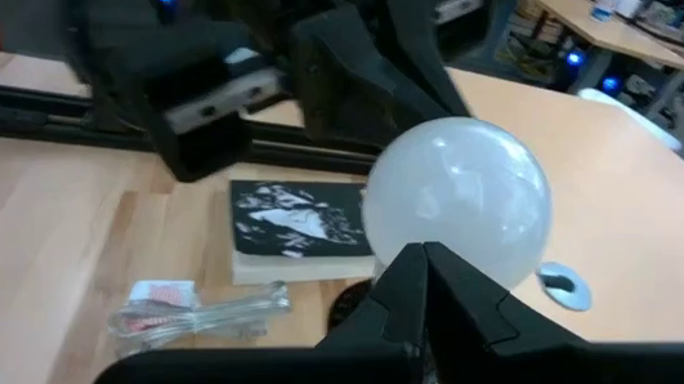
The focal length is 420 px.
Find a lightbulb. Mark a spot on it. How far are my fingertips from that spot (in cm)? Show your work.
Where the fingertips would meet: pixel (435, 261), depth ≈ 10.9 cm
Lightbulb: pixel (457, 193), depth ≈ 12.2 cm
Forward = object depth - fingertip depth = 12.2 - 10.9 = 1.3 cm
Right of the fingertips ≈ 0.8 cm
Down from the fingertips ≈ -1.7 cm
Straight-line distance = √(forward² + right² + down²) = √(1.3² + 0.8² + (-1.7)²) = 2.3 cm
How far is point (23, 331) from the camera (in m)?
0.31
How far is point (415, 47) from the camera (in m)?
0.17
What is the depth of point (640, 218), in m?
0.74
